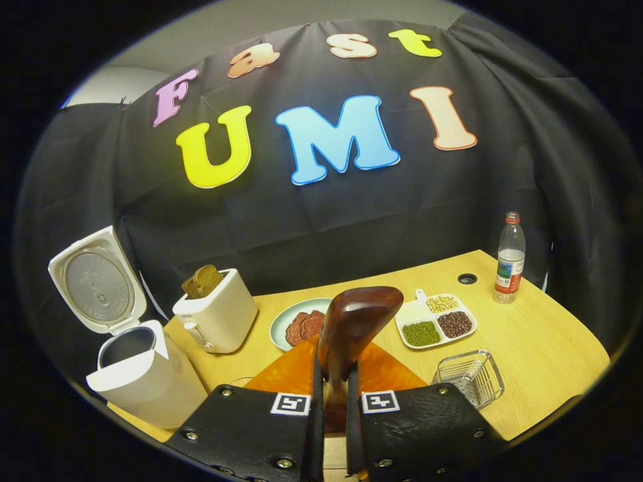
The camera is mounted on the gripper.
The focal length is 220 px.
depth of the surface at <317, 109>
Answer:
about 57.5 cm
How far is the dark wooden spoon at <358, 318> from me, looking through this camera?
Answer:
about 7.3 cm
Is the white toaster at <220, 318> in excess of 20 cm from the lens? True or false?
Answer:
true
Let me know the depth of the surface at <449, 123>.
Answer:
about 52.8 cm
At what distance from the camera does the surface at <420, 368> appear?
Answer:
about 27.4 cm
distance the dark wooden spoon at <358, 318> and the white toaster at <220, 318>
Answer:
about 43.9 cm
How far off is the surface at <403, 144> from whoever took this picture?
Answer:
about 57.9 cm
what is distance of the surface at <508, 190> to the camera
Answer:
about 51.6 cm
